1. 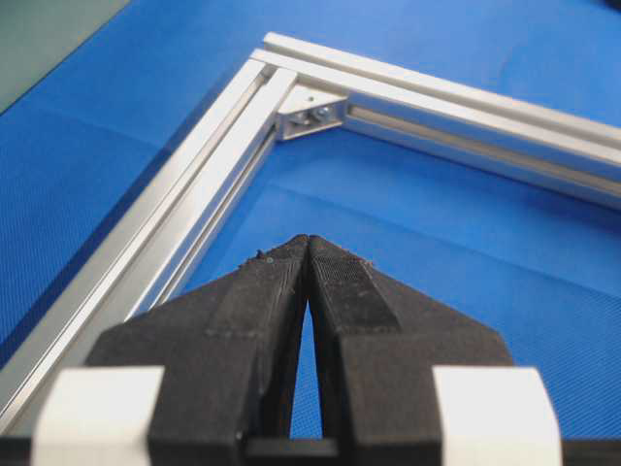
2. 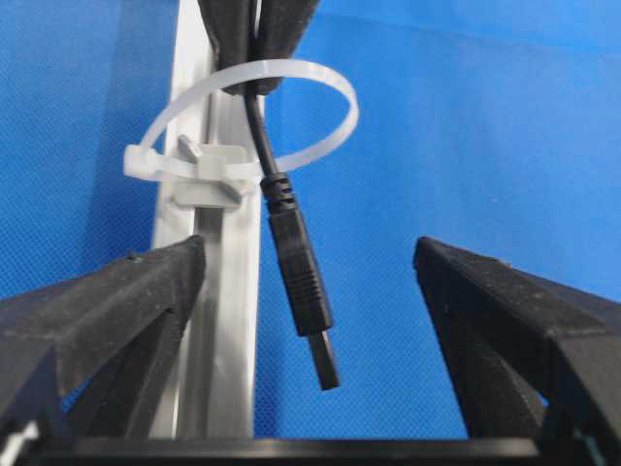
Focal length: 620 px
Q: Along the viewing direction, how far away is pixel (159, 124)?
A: Maybe 12.7 cm.
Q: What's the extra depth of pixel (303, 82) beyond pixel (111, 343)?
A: Estimated 13.3 cm.
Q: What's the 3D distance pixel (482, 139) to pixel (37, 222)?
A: Just about 16.3 cm.
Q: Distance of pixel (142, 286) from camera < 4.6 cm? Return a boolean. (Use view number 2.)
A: false
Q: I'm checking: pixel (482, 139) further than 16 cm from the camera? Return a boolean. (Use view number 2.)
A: true
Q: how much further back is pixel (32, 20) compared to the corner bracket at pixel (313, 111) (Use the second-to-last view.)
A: I'd say 5.9 cm.
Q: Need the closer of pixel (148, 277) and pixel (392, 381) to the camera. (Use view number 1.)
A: Going with pixel (392, 381).
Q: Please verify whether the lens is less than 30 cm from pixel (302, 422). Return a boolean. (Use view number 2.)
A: true
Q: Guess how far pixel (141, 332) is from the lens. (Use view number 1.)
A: Maybe 8.3 cm.
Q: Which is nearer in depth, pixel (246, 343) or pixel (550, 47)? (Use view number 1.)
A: That's pixel (246, 343).
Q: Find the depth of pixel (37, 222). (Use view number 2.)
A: 18.9 cm, roughly.
